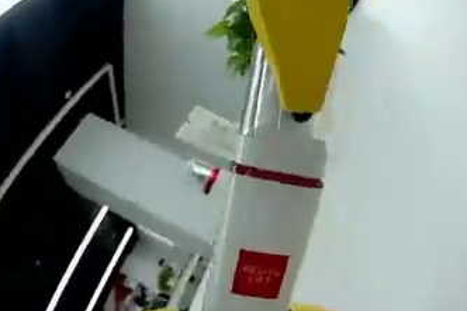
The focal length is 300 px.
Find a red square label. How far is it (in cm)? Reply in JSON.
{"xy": [252, 261], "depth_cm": 8.3}
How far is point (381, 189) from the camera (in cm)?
20.9
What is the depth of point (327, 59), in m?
0.064
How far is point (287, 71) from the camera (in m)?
0.066
